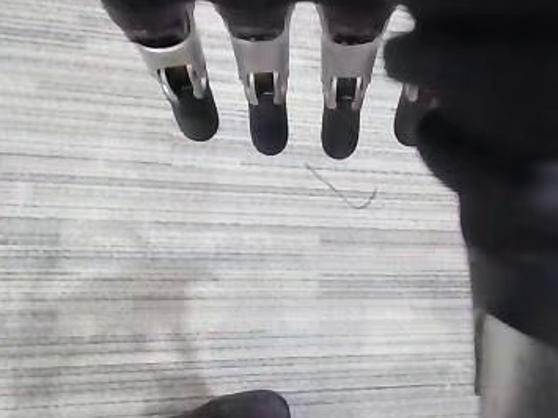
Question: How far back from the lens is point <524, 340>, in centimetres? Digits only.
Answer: 7.2

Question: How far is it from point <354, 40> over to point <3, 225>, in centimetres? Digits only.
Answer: 55.2

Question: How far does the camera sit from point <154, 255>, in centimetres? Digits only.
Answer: 58.6

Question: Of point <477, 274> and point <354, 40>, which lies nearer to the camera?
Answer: point <477, 274>

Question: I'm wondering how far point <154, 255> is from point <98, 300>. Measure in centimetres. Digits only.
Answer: 8.1

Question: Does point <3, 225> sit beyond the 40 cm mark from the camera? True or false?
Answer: true

